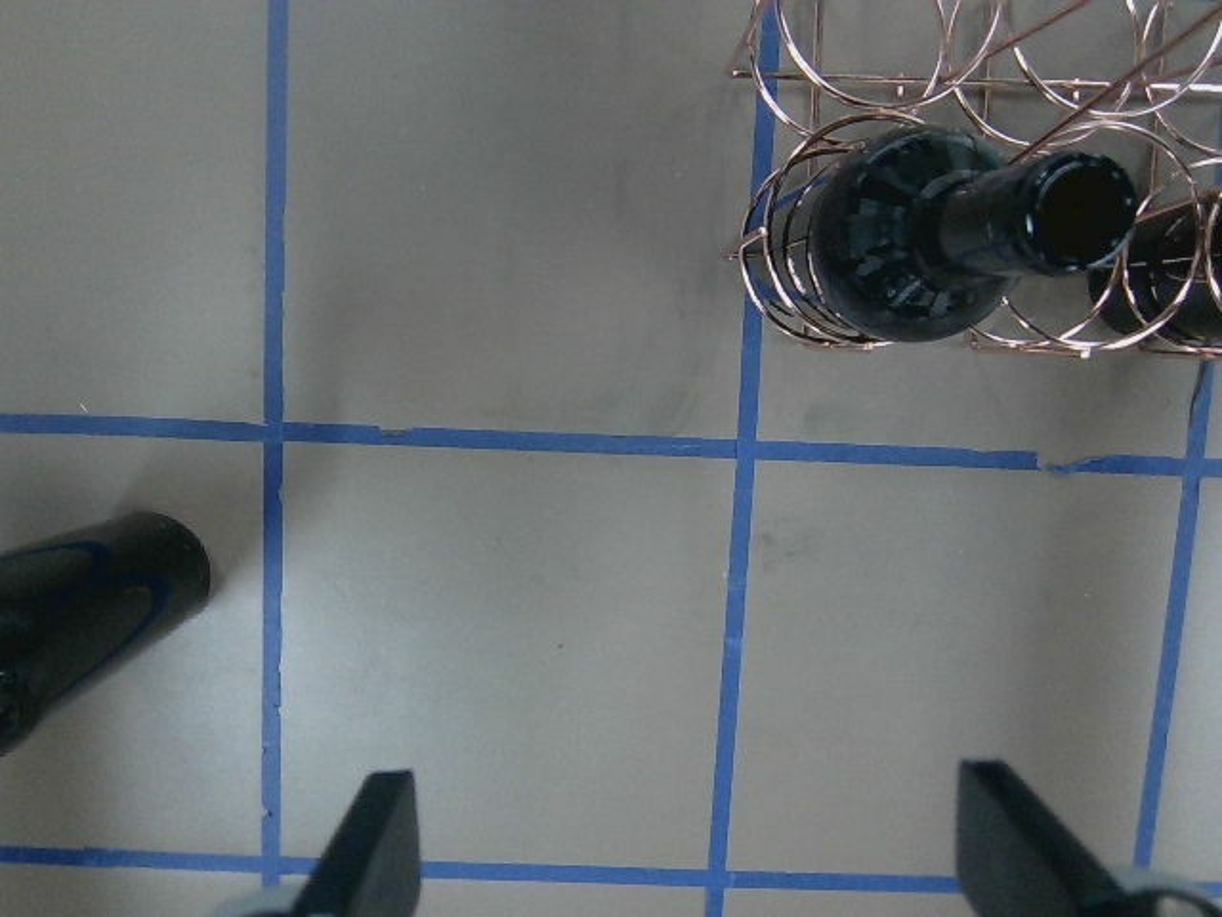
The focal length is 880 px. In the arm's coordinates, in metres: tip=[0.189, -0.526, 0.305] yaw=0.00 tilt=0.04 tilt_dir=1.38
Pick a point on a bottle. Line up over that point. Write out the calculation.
Bottle: pixel (96, 593)
Going straight down, the gripper lands at: (636, 536)
Offset right in the picture ≈ -0.228 m
Offset up in the picture ≈ -0.006 m
Picture right, in the arm's axes = (cos(yaw), sin(yaw)) = (cos(0.00), sin(0.00)) = (1.000, 0.000)
Picture up, in the arm's axes = (-sin(yaw), cos(yaw)) = (0.000, 1.000)
Move = offset right × picture right + offset up × picture up = -0.228 × (1.000, 0.000) + (-0.006) × (0.000, 1.000) = (-0.228, -0.006) m
New position = tip + move = (0.189, -0.526) + (-0.228, -0.006) = (-0.039, -0.532) m
Length of the move = √((-0.228)² + (-0.006)²) = 0.228 m
Lined up before the move (within 0.02 m)? 0.228 ≥ 0.02, so no
